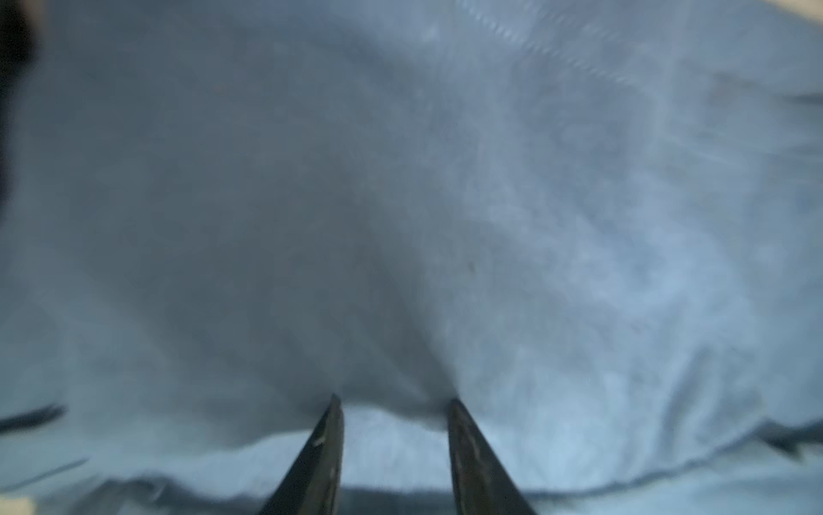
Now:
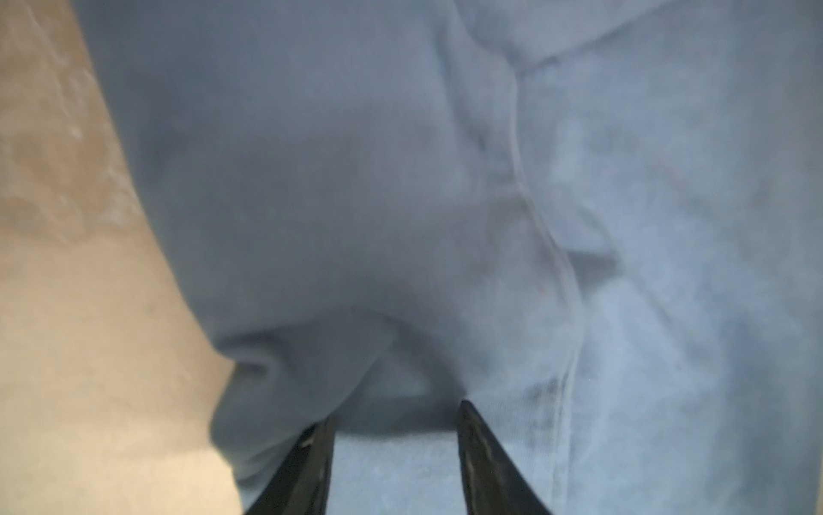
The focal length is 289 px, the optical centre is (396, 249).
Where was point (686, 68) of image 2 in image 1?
out of view
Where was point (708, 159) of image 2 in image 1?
out of view
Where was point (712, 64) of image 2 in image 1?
out of view
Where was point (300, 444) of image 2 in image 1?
on the gripper
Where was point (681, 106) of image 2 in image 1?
out of view
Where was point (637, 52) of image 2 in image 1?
out of view
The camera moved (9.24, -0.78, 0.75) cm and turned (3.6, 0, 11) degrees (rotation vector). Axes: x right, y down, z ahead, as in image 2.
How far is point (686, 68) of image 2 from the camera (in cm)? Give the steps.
In image 1: out of view, so can't triangulate
Depth ≈ 8.9 cm
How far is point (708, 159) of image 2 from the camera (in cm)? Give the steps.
In image 1: out of view, so can't triangulate
Depth ≈ 9.6 cm
